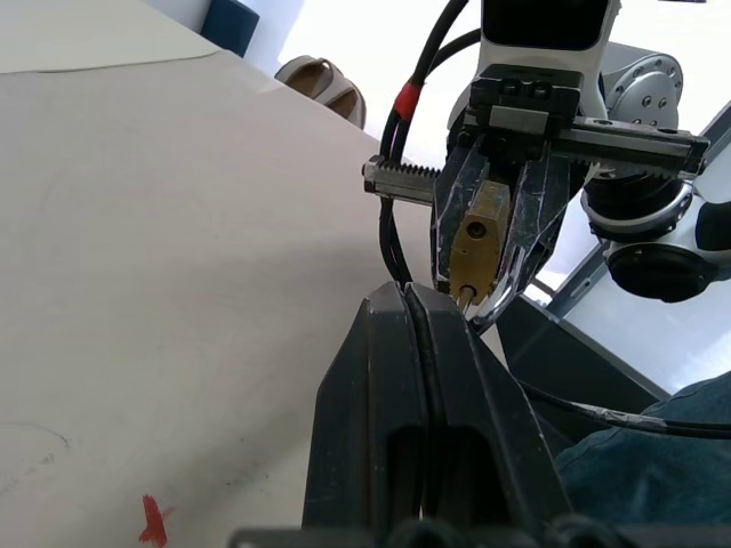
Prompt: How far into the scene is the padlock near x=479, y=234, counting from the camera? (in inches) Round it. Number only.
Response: 5

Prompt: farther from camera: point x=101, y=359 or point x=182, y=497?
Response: point x=101, y=359

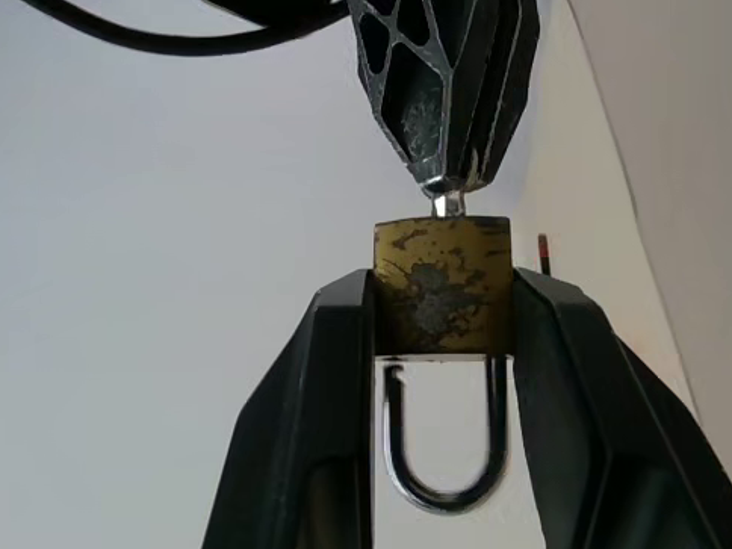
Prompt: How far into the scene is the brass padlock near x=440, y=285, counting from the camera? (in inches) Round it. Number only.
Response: 4

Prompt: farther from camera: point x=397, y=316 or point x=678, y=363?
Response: point x=678, y=363

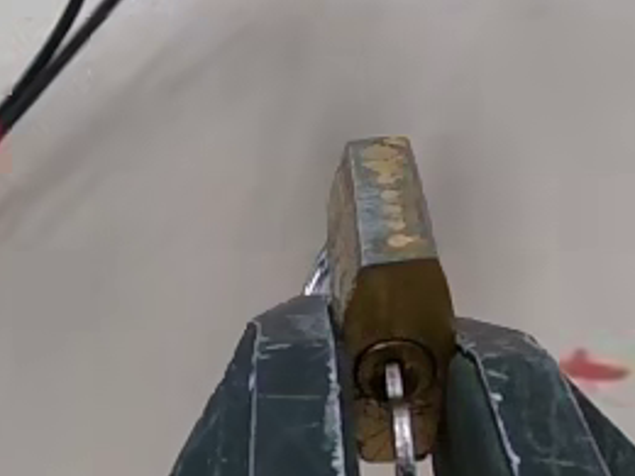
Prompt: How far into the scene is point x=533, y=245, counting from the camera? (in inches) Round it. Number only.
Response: 9

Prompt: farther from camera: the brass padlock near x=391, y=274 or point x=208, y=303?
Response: point x=208, y=303

